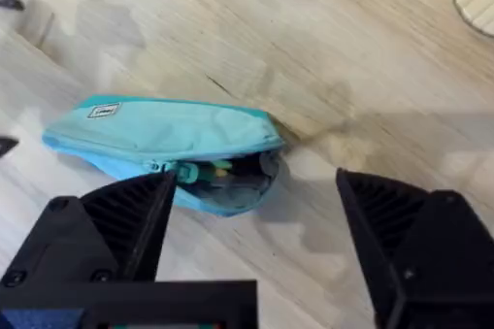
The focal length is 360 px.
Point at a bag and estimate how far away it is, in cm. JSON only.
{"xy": [138, 135], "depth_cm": 31.2}
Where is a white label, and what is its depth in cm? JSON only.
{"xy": [106, 110], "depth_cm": 35.5}
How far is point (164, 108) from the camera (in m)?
0.34
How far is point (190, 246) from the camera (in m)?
0.39
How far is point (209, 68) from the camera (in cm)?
37.3
